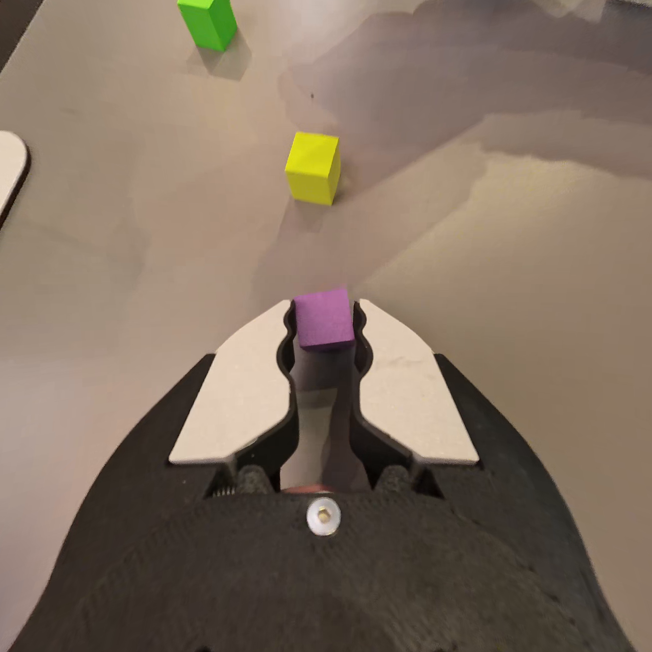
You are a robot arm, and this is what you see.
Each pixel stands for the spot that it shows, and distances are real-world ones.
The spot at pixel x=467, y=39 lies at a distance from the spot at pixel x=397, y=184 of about 12.2cm.
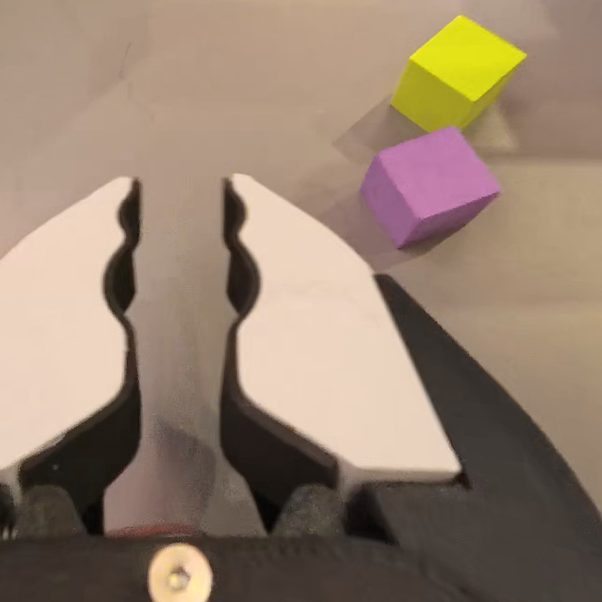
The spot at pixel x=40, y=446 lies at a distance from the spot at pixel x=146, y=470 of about 9.6cm.
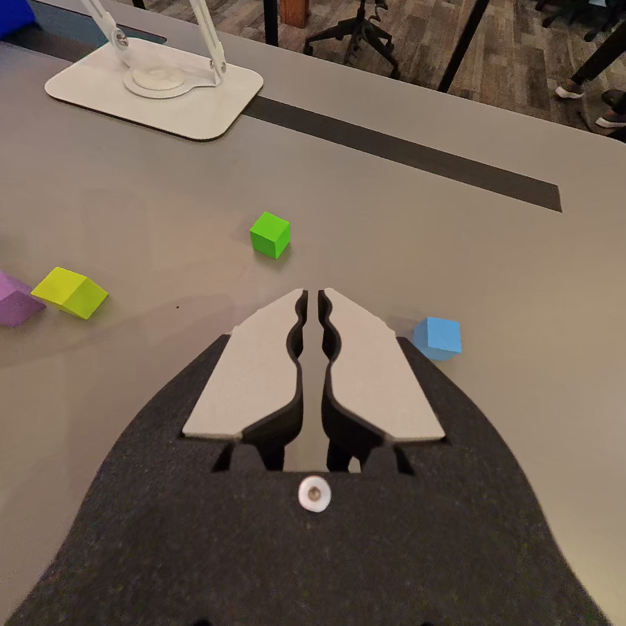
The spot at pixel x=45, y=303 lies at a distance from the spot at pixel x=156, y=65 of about 33.6cm.
